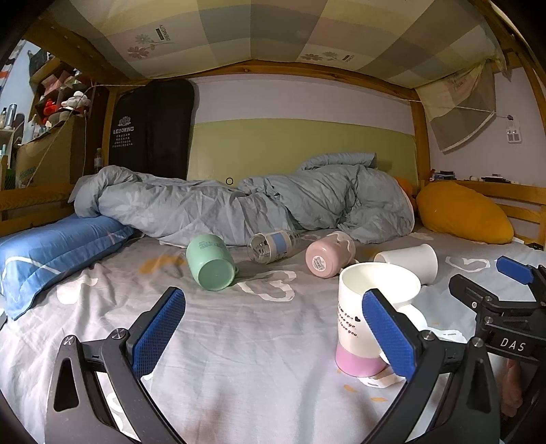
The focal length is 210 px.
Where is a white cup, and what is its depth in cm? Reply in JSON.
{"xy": [419, 259], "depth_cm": 30.0}
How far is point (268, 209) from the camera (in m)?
0.721
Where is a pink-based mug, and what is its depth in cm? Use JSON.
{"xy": [330, 253], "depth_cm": 39.6}
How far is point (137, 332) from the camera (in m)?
0.065
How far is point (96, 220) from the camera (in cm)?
49.5
